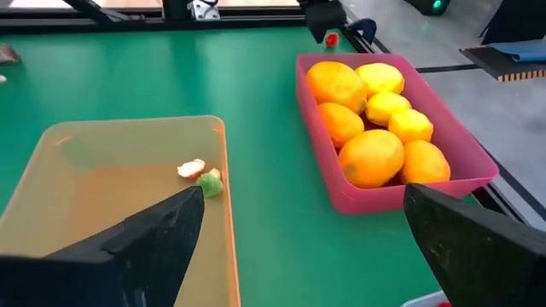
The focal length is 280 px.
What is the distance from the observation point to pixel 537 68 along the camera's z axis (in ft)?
7.58

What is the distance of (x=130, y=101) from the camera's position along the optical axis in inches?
16.68

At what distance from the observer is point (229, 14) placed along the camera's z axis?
626mm

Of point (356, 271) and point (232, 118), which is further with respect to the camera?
point (232, 118)

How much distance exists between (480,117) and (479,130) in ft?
0.52

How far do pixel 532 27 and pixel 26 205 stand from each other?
3.72 metres

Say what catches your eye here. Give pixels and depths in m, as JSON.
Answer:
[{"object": "tan tray", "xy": [51, 140], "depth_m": 0.287}, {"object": "pink tray", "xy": [444, 140], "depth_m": 0.372}]

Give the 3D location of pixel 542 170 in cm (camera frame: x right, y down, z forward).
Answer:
(158.1, 9.9, 160.4)

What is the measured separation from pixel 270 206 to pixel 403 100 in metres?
0.25

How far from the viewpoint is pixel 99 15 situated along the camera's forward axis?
20.90 inches

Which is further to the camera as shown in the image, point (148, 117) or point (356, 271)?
point (148, 117)

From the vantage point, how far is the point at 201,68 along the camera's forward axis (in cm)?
49.5

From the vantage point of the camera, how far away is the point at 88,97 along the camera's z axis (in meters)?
0.42

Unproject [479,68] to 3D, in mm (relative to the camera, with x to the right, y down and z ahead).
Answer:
(1750, -712, 2304)

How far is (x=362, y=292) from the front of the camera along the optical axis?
27.2cm

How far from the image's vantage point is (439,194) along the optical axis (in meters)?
0.09

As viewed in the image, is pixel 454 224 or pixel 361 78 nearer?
pixel 454 224

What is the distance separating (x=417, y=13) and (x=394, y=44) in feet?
2.94
